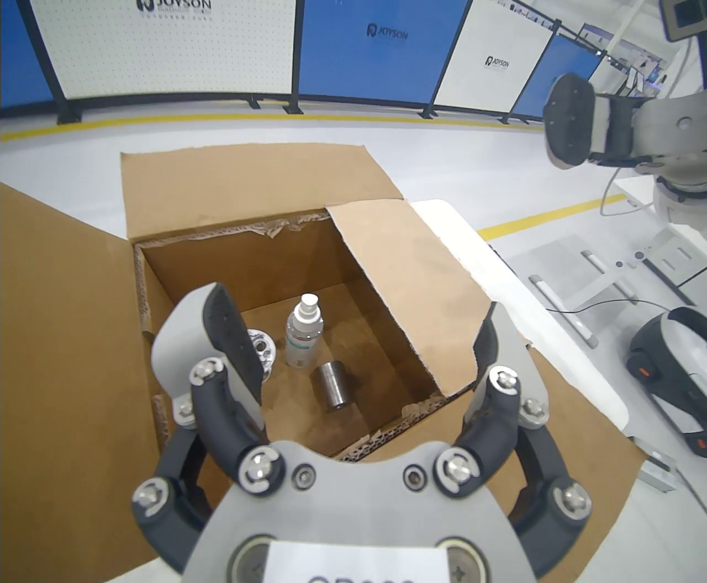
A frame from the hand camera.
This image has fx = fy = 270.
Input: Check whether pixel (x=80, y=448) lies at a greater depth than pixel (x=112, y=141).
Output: No.
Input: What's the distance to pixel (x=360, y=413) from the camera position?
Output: About 0.33 m.
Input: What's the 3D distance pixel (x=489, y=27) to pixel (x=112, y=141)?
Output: About 3.13 m.
